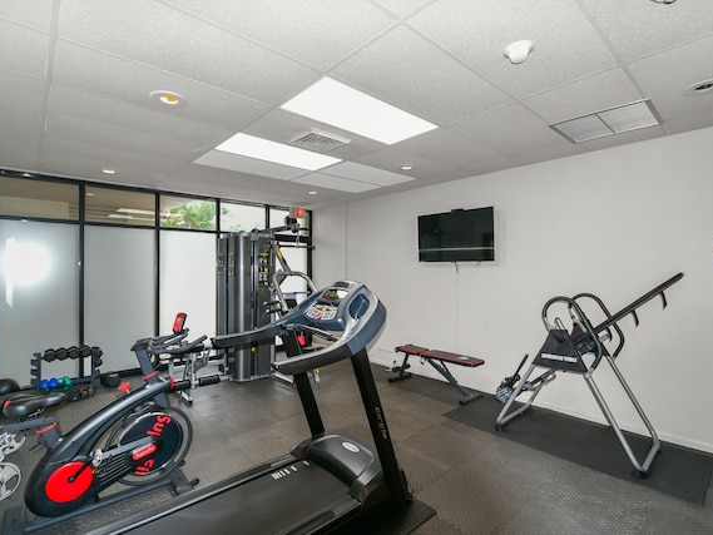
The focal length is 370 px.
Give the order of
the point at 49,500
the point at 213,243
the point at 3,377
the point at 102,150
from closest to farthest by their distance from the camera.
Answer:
the point at 49,500
the point at 102,150
the point at 3,377
the point at 213,243

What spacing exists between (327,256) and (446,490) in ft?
16.1

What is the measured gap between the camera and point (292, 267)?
7.04 m

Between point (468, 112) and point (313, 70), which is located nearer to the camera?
point (313, 70)

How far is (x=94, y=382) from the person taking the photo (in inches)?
185

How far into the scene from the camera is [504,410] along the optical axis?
3.35 metres

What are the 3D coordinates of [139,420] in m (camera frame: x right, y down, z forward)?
(-1.48, 1.05, 2.59)

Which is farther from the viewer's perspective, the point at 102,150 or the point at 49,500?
the point at 102,150

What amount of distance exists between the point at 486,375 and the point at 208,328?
14.1ft

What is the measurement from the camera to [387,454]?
2.17 m

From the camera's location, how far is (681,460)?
2.81 metres

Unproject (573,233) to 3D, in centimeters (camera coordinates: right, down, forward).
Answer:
(226, -35, 374)

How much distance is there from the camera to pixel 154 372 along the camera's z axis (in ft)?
9.37

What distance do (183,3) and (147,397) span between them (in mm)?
2216

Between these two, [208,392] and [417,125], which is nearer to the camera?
[417,125]

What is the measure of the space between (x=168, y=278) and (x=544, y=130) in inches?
207

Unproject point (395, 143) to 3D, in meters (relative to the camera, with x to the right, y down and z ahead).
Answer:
(0.36, -1.14, 3.38)

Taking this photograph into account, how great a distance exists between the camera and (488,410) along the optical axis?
395cm

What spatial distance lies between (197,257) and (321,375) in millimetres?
2698

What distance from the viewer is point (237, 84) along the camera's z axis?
2.31m

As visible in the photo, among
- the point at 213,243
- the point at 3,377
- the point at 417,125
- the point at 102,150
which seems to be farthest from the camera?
the point at 213,243

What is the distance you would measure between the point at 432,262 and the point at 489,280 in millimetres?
863

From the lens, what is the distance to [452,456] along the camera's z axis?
298cm
